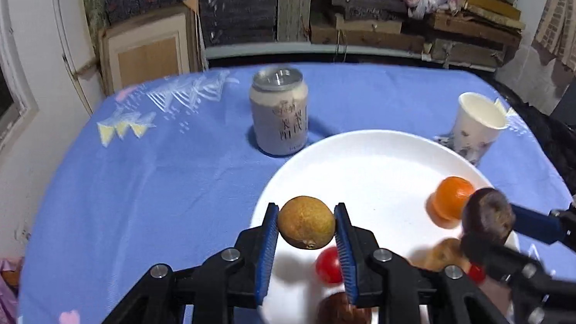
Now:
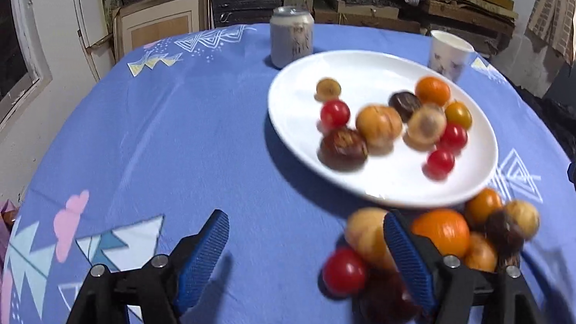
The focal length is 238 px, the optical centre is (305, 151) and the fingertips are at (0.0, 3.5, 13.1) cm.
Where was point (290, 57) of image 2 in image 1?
[278, 141]
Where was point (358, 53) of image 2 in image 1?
[364, 134]
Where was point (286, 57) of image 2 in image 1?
[273, 138]
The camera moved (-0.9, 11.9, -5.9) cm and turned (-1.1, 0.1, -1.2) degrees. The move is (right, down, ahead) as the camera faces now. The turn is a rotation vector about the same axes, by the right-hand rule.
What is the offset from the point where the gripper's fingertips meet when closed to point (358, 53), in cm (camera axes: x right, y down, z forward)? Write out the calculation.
Same point in image 1: (364, 134)
Lens distortion: too large to triangulate
Estimated depth ≈ 31.4 cm
Right of the camera ≈ 7.6 cm
Down from the camera ≈ -14.0 cm
Offset = (right, down, depth) - fingertips = (7.6, -14.0, 31.4) - (0.0, 3.5, 13.1) = (7.6, -17.5, 18.3) cm
Between the fingers? no
